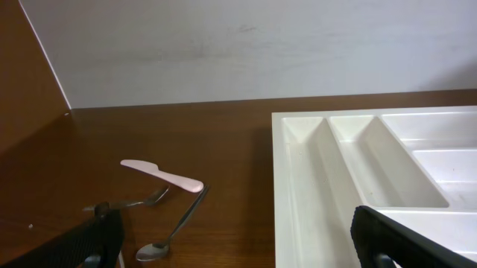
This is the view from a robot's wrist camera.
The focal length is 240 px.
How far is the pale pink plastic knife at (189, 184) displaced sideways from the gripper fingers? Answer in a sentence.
The side offset from the fingertips to the pale pink plastic knife at (189, 184) works out to 7.4 cm left.
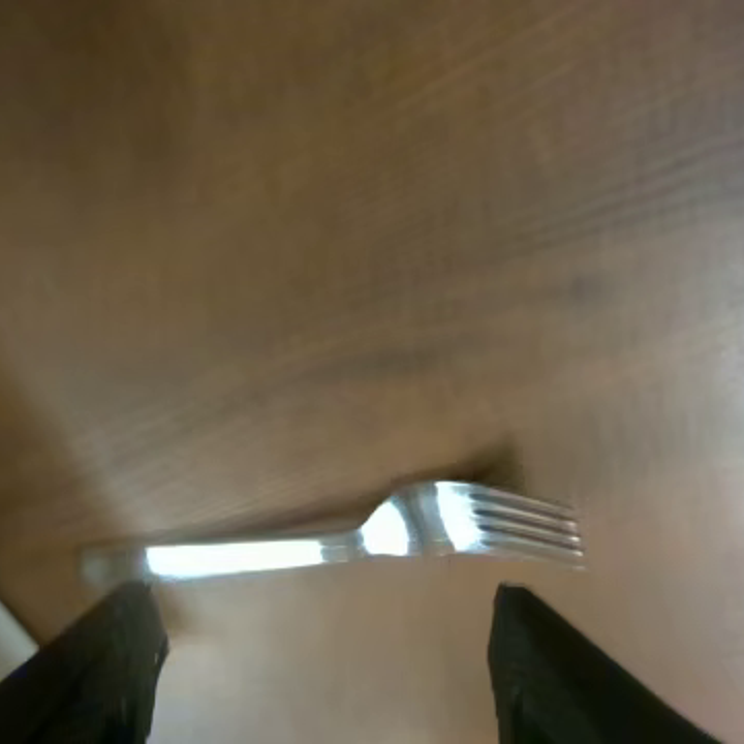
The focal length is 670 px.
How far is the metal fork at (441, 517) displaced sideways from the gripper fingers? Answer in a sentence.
The side offset from the fingertips to the metal fork at (441, 517) works out to 4.0 cm right.
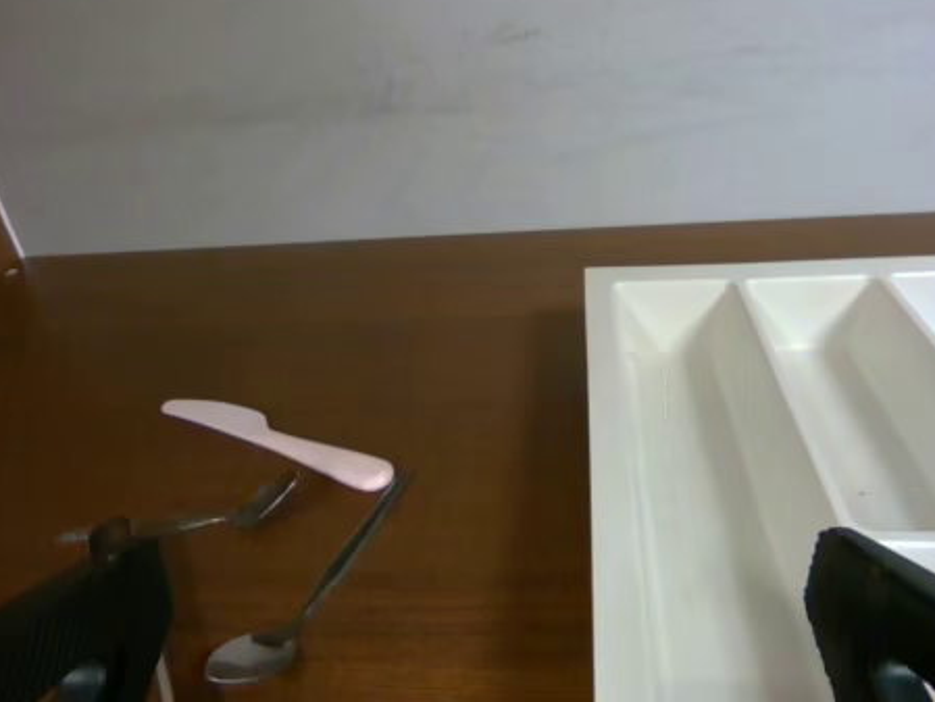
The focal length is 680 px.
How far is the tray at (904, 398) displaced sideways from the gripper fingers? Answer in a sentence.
The side offset from the fingertips to the tray at (904, 398) works out to 21.5 cm right.
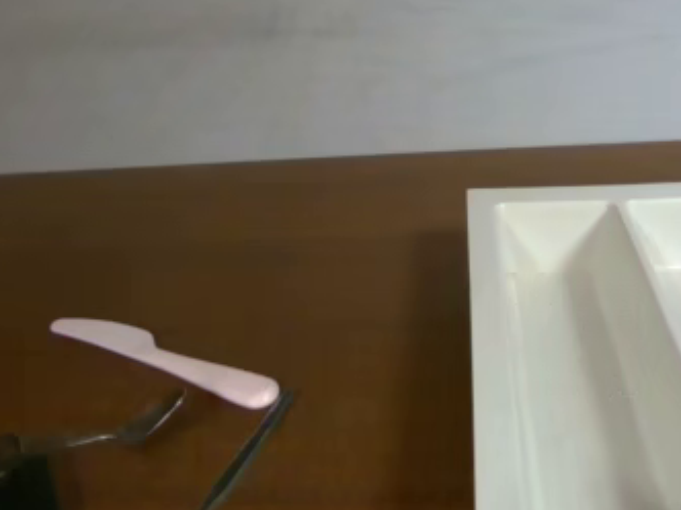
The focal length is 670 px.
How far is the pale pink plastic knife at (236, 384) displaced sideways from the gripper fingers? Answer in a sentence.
The side offset from the fingertips to the pale pink plastic knife at (236, 384) works out to 7.7 cm left.
